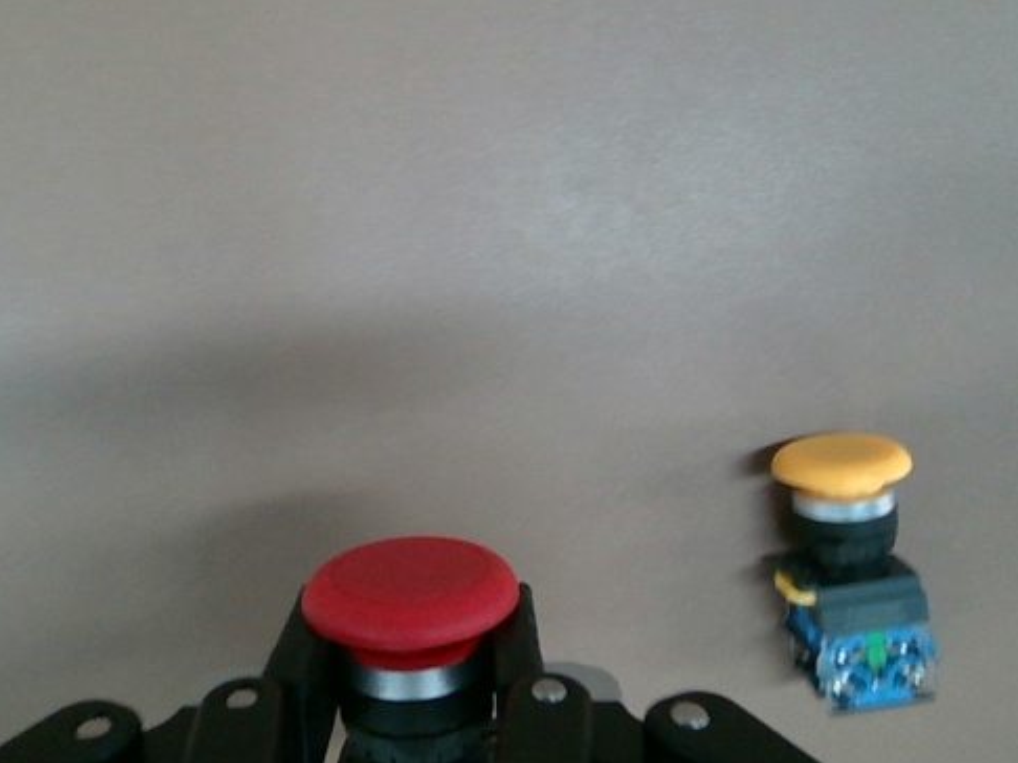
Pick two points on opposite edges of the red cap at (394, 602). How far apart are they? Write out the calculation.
Physical span ≈ 3.8 cm
Edges: (302, 609), (517, 595)
Apparent span = √((517 - 302)² + (609 - 595)²) = 215 px
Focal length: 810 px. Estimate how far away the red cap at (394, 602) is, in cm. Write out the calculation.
Distance from the camera = focal length · physical span / apparent span = 810 · 3.8 / 215 = 14.3 cm
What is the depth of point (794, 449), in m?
0.254
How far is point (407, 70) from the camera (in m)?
0.253
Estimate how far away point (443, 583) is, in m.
0.142
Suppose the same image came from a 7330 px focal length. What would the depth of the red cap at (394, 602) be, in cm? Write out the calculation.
Distance from the camera = focal length · physical span / apparent span = 7330 · 3.8 / 215 = 129.6 cm
